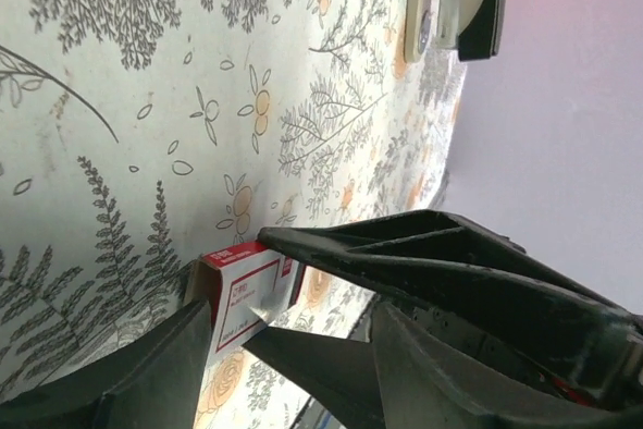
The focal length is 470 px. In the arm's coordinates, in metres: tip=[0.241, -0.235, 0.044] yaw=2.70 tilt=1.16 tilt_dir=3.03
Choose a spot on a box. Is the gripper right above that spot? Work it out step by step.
Box: pixel (246, 276)
Spot straight below the gripper: (291, 306)
Offset right in the image ≈ 0.013 m, after correcting for the viewing angle (in raw pixels, the point is left of the landing spot)
Offset up in the image ≈ -0.004 m
Image right, in the arm's axes = (cos(yaw), sin(yaw)) = (cos(2.70), sin(2.70)) = (-0.904, 0.427)
Image up, in the arm's axes = (-sin(yaw), cos(yaw)) = (-0.427, -0.904)
Move = offset right × image right + offset up × image up = 0.013 × (-0.904, 0.427) + (-0.004) × (-0.427, -0.904) = (-0.010, 0.009) m
Goal = tip + move = (0.241, -0.235) + (-0.010, 0.009) = (0.231, -0.226) m
Distance to move = √((-0.010)² + 0.009²) = 0.013 m
Lined up (within 0.02 m)? 0.013 < 0.02, so yes
